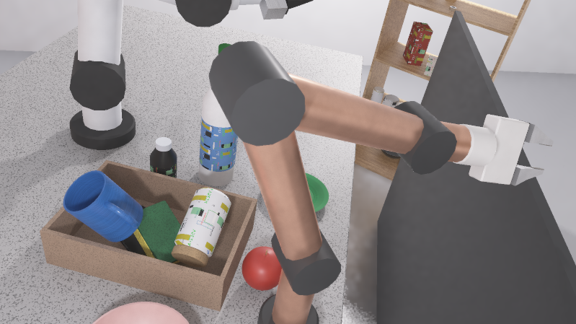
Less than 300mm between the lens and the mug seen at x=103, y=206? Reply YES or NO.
NO
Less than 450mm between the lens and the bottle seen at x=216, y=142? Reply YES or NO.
NO
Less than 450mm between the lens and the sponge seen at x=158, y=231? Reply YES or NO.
NO
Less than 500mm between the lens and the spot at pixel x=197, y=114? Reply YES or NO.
NO
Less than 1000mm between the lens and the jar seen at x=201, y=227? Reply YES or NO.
YES
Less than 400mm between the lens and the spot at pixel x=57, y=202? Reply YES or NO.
NO
